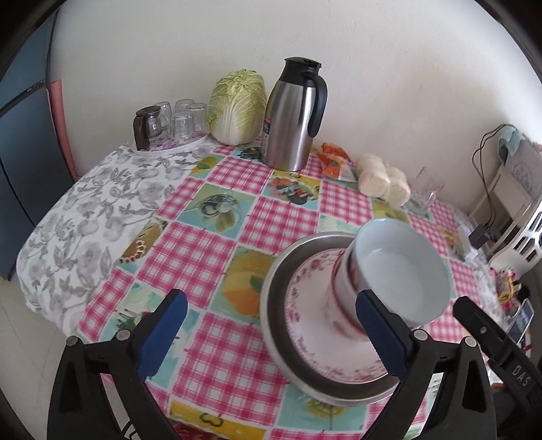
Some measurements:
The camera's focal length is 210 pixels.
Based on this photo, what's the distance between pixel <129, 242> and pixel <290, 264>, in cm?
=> 27
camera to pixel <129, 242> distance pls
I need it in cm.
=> 29
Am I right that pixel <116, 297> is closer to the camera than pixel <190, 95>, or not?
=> Yep.
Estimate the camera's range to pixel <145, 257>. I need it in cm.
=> 28
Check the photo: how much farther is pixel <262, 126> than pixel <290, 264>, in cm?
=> 26
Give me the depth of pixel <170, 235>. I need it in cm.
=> 32
